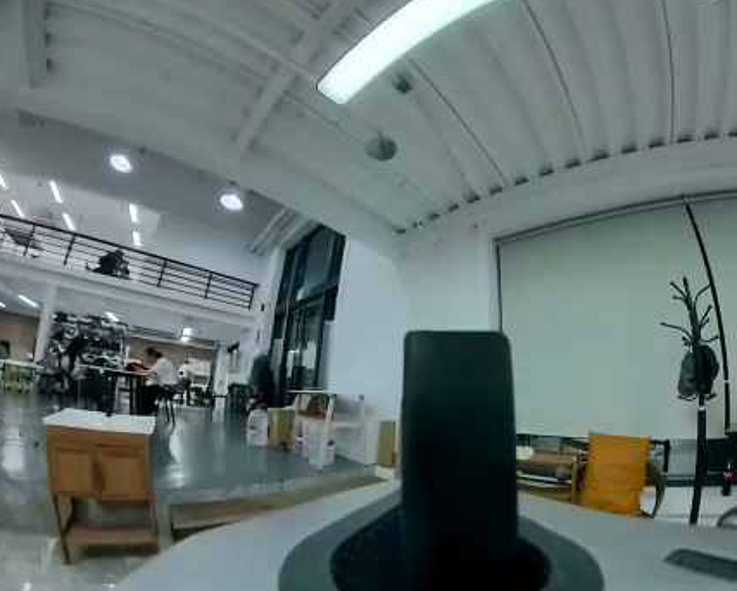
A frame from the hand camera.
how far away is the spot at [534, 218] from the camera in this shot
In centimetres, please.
214.3 centimetres.
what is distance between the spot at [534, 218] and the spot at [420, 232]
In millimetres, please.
1264 millimetres.
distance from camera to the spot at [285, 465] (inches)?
88.6 inches.
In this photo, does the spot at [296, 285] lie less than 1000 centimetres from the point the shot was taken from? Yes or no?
Yes.
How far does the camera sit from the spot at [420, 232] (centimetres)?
301.0 centimetres.
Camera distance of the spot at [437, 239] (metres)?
2.849 metres.
